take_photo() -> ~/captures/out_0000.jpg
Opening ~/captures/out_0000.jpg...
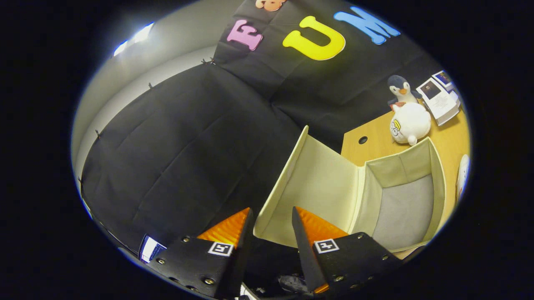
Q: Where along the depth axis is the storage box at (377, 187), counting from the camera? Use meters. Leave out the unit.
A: 0.282
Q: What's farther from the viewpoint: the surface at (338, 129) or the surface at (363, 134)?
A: surface at (338, 129)
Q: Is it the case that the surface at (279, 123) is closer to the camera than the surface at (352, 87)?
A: No.
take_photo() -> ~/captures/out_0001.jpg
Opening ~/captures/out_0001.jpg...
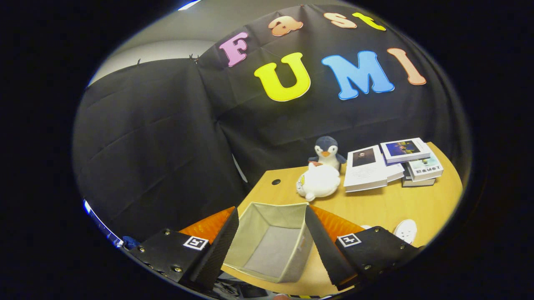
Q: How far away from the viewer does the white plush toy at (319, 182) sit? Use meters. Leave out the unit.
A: 0.492
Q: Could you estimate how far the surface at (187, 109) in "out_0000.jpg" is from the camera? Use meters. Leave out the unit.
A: 0.631
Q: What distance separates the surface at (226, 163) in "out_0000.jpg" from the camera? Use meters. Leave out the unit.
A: 0.665
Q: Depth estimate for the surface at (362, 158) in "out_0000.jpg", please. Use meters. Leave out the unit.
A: 0.539
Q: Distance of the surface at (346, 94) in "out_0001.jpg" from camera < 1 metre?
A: Yes.
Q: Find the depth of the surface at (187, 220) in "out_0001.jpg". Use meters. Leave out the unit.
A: 0.680
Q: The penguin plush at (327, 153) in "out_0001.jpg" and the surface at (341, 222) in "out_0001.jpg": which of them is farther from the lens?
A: penguin plush at (327, 153) in "out_0001.jpg"
